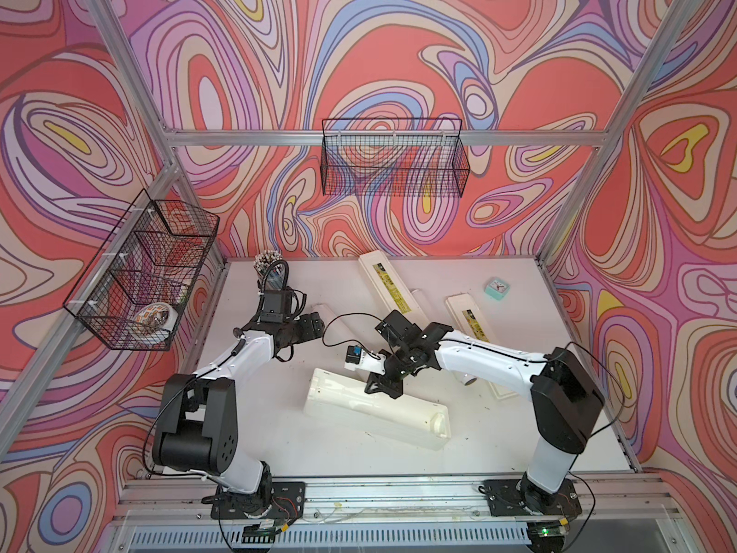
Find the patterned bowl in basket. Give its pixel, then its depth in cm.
(162, 315), 74.0 cm
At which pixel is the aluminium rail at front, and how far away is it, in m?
(333, 504), 0.748 m
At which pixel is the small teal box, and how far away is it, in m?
(496, 289), 1.112 m
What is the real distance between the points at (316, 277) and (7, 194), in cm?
78.7
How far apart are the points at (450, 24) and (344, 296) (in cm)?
71.3
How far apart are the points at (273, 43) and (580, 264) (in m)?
1.044
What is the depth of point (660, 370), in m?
0.765
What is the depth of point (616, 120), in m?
0.872
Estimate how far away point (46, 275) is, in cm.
59.4
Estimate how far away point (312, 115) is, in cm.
89.2
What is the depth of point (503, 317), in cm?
107.8
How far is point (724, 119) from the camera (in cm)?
62.4
